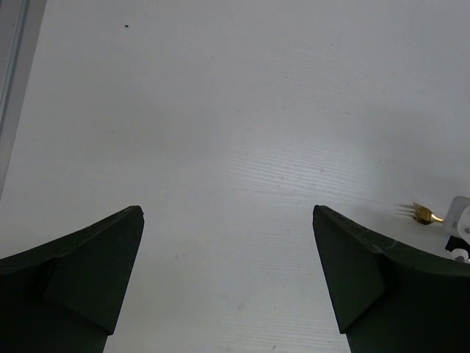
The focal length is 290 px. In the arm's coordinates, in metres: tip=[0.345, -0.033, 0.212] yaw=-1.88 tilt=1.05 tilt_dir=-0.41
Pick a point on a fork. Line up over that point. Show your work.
Fork: pixel (416, 211)
Going straight down, the gripper lands at: (204, 219)
Error right in the image ~ 0.292 m
Error up in the image ~ 0.007 m
Image right, in the arm's axes = (cos(yaw), sin(yaw)) = (cos(-1.88), sin(-1.88)) = (-0.304, -0.953)
Image up, in the arm's axes = (-sin(yaw), cos(yaw)) = (0.953, -0.304)
Move = error right * image right + error up * image up = 0.292 * (-0.304, -0.953) + 0.007 * (0.953, -0.304) = (-0.082, -0.280) m
Goal = tip + move = (0.345, -0.033) + (-0.082, -0.280) = (0.263, -0.313) m
Length of the move = sqrt((-0.082)**2 + (-0.280)**2) = 0.292 m
Lined up already (within 0.02 m)? 0.292 >= 0.02, so no
